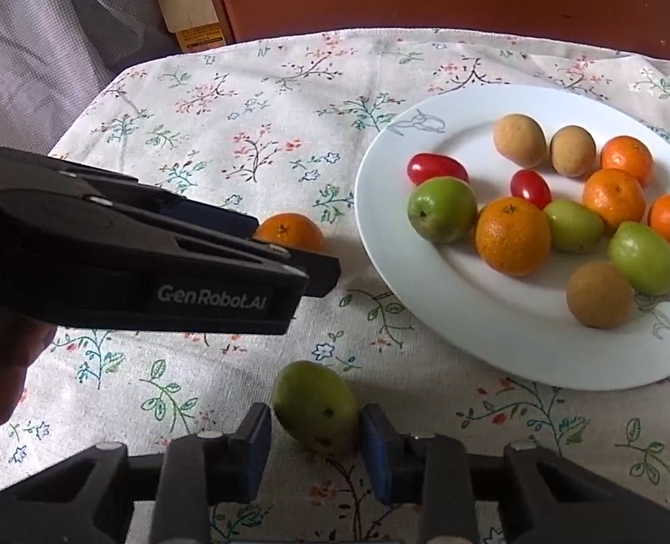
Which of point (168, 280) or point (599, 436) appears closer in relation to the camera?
point (168, 280)

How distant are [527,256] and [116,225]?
15.1cm

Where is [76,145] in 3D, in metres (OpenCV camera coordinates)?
(-0.218, -0.112, 0.339)

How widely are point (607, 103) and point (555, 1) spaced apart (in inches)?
3.63

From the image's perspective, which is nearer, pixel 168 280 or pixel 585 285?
pixel 168 280

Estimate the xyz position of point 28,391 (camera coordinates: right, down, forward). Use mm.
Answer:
(-159, 60, 195)

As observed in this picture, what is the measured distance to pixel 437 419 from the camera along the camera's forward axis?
0.535 ft

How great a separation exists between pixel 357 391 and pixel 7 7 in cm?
60.9

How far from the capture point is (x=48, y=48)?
1.484 feet

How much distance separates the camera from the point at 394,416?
0.546 feet

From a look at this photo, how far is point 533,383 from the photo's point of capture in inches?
6.33

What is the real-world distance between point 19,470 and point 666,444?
11.24 inches

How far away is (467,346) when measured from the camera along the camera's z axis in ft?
0.536

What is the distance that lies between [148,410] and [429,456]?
0.463 ft

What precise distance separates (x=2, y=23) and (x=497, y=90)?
577mm

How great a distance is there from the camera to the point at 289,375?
0.442ft

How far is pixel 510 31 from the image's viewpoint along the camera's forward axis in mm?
320

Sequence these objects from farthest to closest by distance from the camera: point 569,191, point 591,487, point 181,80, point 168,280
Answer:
1. point 181,80
2. point 569,191
3. point 168,280
4. point 591,487

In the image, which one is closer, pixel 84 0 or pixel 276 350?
pixel 276 350

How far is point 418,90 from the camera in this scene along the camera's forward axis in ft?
0.988

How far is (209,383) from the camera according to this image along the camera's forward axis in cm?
18.6

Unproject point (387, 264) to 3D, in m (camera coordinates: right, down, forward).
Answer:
(0.022, -0.003, 0.191)

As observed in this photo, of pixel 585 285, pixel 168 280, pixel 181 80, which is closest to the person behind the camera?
pixel 168 280
